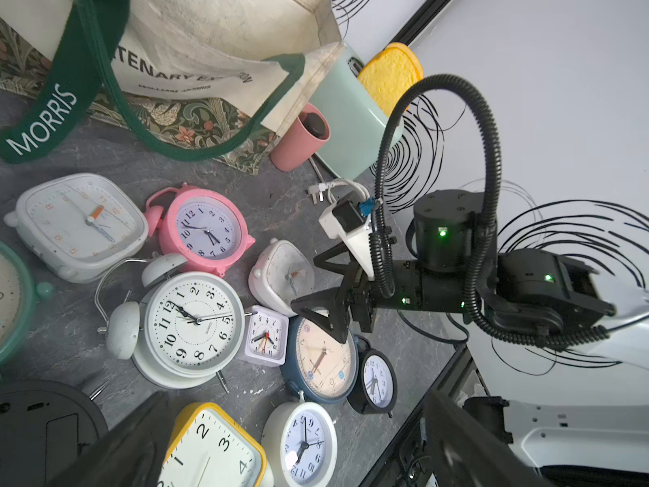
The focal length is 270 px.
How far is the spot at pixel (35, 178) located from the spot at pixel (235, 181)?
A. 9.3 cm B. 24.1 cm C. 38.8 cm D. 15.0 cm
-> B.
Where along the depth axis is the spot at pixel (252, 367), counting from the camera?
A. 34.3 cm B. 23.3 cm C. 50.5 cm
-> A.
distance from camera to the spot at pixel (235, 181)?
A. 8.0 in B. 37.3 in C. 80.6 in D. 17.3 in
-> D.
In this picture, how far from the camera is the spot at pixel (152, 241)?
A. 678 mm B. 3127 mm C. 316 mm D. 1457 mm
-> C.
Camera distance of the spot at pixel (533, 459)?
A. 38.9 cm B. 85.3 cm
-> A.
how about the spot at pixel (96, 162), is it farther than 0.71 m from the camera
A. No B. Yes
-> A.
